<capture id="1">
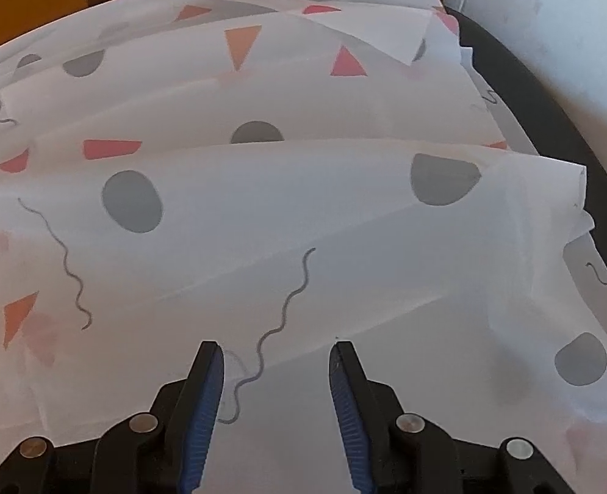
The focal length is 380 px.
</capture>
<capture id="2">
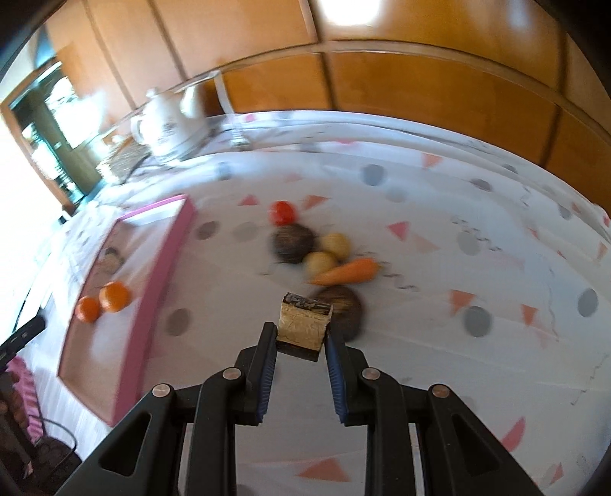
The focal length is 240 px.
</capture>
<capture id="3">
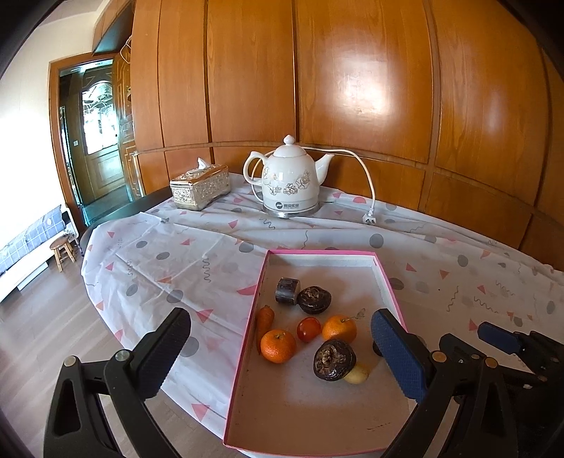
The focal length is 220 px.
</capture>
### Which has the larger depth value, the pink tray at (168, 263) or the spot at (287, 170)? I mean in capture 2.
the spot at (287, 170)

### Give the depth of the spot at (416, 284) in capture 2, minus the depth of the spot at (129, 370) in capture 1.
4.2 cm

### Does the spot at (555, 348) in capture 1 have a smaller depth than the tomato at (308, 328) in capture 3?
yes

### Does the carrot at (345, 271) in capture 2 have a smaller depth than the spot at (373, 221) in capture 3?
yes

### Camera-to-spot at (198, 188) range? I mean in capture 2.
34.1 cm

